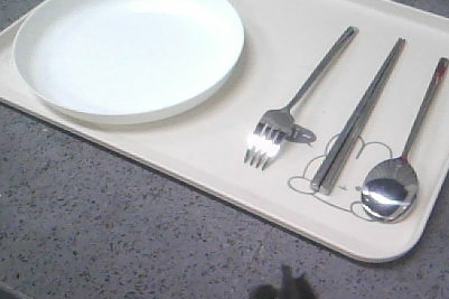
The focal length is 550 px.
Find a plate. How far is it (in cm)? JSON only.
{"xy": [127, 47], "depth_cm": 47.2}
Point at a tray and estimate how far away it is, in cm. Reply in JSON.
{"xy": [293, 12], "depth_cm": 51.4}
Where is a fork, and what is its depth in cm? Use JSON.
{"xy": [276, 124], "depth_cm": 40.8}
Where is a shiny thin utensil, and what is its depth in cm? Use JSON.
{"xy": [324, 181], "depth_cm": 38.6}
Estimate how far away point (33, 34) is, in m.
0.467
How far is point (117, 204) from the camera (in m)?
0.375
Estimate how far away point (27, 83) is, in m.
0.424
